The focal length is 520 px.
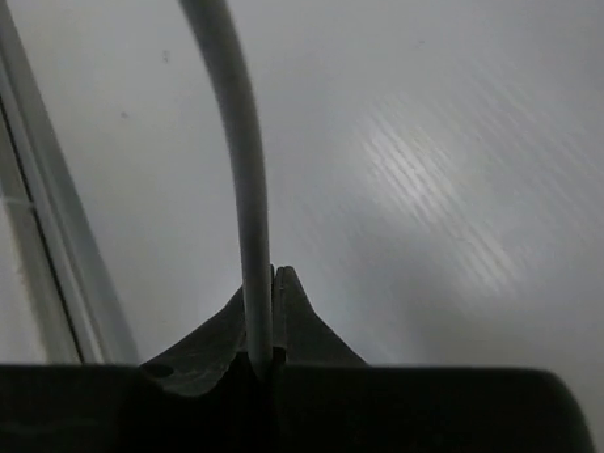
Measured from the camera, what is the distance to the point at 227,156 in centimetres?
24.8

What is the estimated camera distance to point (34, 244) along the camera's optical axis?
0.930 feet

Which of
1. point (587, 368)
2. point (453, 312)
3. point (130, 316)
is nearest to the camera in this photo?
point (587, 368)

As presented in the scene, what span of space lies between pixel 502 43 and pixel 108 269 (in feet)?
0.69

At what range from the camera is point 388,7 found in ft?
0.77

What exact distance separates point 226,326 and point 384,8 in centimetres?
19.1

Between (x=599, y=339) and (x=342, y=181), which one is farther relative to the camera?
(x=342, y=181)

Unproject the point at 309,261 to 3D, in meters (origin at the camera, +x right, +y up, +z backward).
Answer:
(0.003, -0.014, -0.214)

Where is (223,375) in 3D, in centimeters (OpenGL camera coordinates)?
(-1.1, -2.1, -7.2)

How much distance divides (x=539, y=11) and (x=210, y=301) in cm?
18.4

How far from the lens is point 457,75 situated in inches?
8.33

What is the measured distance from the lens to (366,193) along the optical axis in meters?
0.21

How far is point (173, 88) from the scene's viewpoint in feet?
0.90

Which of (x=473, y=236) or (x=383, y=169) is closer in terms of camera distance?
(x=473, y=236)

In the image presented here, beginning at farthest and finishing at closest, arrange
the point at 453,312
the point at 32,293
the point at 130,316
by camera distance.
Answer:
1. the point at 32,293
2. the point at 130,316
3. the point at 453,312

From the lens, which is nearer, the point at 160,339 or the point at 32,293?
the point at 160,339

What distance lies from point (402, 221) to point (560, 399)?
6.77 inches

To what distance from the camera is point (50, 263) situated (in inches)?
11.08

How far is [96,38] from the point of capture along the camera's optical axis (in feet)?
1.04

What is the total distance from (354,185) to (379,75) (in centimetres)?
5.2

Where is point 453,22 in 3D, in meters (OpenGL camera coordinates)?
(0.066, 0.088, -0.219)

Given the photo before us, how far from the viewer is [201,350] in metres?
0.09

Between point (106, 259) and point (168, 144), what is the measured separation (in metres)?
0.07
